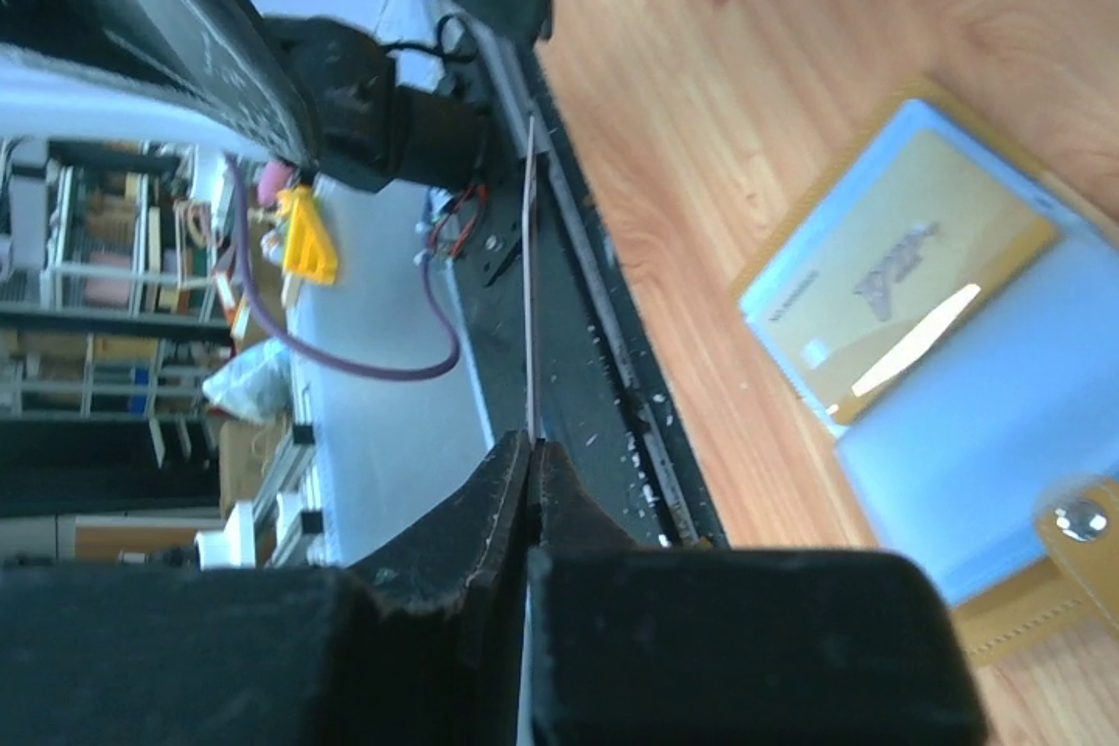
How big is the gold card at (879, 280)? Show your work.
True size ≈ 8.4 cm
Opposite edges: (788, 361), (996, 178)
Apparent size = √((996 - 788)² + (361 - 178)²) = 277 px
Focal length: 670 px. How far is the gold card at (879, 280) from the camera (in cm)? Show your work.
Depth = focal length × true size / apparent size = 670 × 8.4 / 277 = 20.3 cm
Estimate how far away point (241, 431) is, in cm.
375.2
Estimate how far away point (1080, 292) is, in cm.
16.7
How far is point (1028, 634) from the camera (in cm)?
17.3
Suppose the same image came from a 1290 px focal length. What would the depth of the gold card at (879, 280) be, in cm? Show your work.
Depth = focal length × true size / apparent size = 1290 × 8.4 / 277 = 39.1 cm
